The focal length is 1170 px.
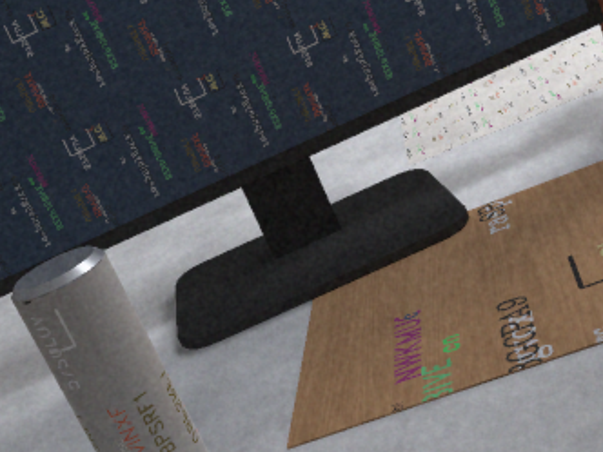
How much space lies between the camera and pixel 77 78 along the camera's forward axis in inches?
32.18

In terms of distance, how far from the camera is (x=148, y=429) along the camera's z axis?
1.958 feet

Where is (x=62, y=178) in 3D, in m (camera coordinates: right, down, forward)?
(-0.170, -0.034, 0.833)

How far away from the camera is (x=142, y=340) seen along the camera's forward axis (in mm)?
601

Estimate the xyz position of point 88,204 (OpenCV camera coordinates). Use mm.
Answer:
(-153, -16, 840)

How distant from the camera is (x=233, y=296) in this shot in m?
0.837

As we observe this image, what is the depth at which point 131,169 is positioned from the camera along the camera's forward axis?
83.7 cm

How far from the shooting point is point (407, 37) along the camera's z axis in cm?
83.6

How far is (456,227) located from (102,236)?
0.255 m

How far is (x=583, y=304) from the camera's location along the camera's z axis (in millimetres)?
618

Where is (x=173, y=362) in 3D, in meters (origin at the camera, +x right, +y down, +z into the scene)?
(-0.088, 0.093, 0.799)

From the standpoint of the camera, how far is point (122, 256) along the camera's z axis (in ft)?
3.691

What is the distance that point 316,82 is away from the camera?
83.7 cm
